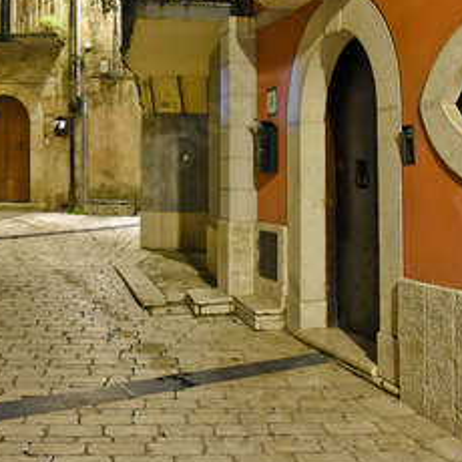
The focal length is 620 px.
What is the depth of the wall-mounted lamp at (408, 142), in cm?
435.2
